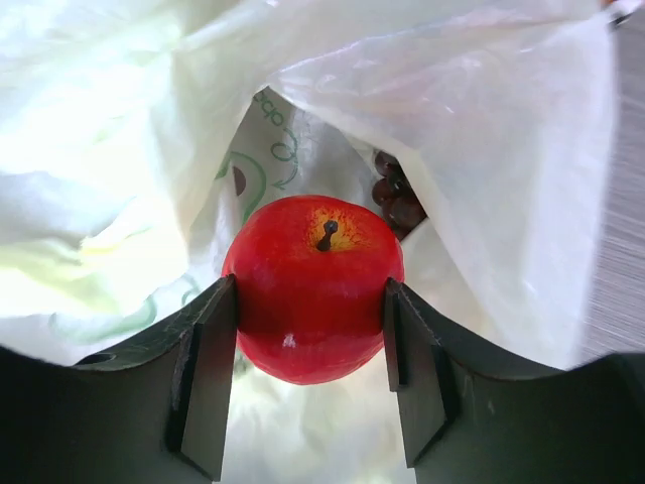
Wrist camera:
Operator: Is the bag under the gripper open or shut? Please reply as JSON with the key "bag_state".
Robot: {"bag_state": "open"}
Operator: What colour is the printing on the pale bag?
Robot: Green
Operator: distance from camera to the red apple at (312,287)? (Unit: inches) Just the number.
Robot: 5.1
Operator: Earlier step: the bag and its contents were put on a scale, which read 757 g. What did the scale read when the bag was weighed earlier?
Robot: 757 g
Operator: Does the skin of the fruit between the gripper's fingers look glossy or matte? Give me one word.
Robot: Glossy
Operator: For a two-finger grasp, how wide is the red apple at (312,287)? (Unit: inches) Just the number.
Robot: 2.3
